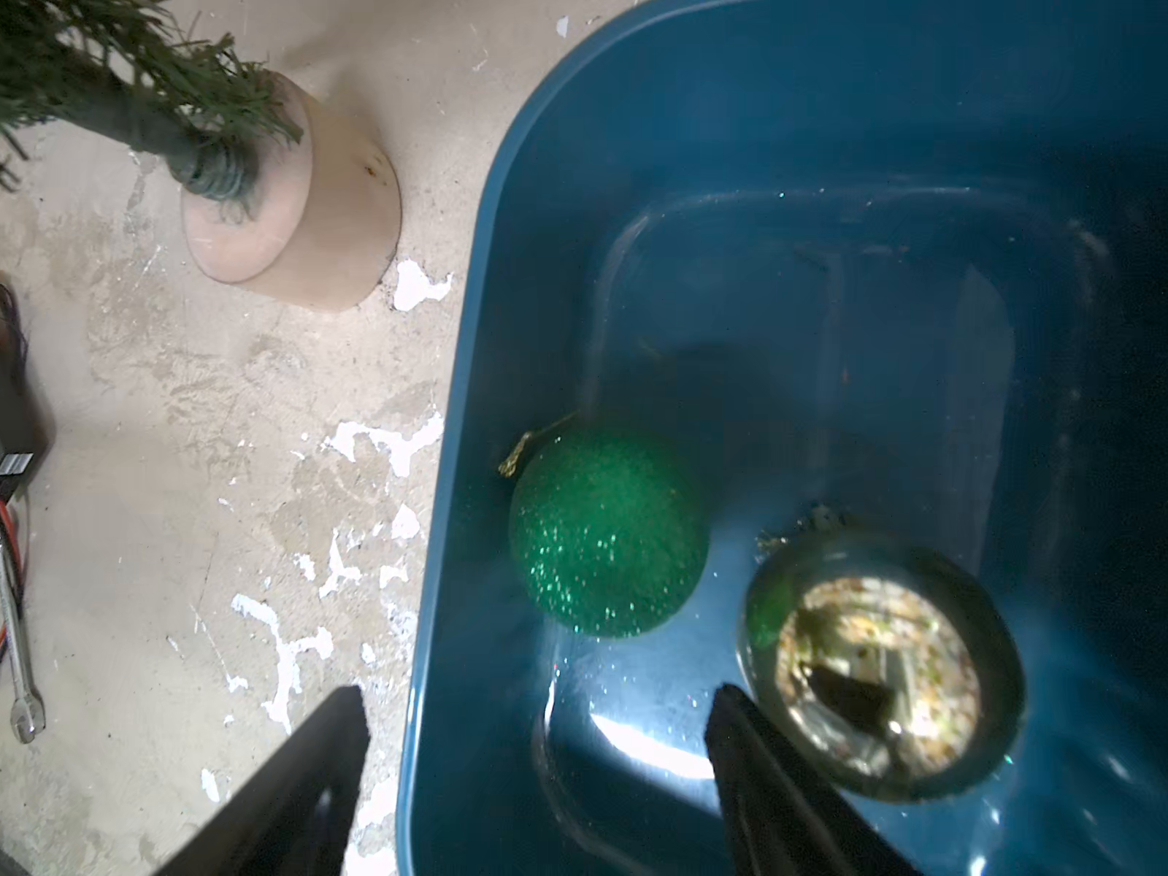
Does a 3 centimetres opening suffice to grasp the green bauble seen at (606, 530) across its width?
No
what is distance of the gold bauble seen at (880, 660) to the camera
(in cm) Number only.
10.6
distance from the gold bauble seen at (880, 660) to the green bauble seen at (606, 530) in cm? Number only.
6.4
